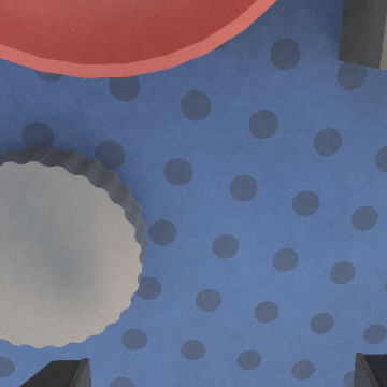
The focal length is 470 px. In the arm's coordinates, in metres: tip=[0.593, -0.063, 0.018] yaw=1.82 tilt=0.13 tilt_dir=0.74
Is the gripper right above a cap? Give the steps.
Cap: at (38, 247)
Going straight down, the gripper lands at: (214, 281)
Error right in the image: about -0.051 m
Error up in the image: about 0.024 m
Image right, in the arm's axes = (cos(yaw), sin(yaw)) = (cos(1.82), sin(1.82)) = (-0.247, 0.969)
Image up, in the arm's axes = (-sin(yaw), cos(yaw)) = (-0.969, -0.247)
Move = error right * image right + error up * image up = -0.051 * (-0.247, 0.969) + 0.024 * (-0.969, -0.247) = (-0.011, -0.055) m
Target = tip + move = (0.593, -0.063) + (-0.011, -0.055) = (0.582, -0.118) m
Distance to move = sqrt((-0.011)^2 + (-0.055)^2) = 0.056 m
Lined up (within 0.02 m)? 0.056 >= 0.02, so no
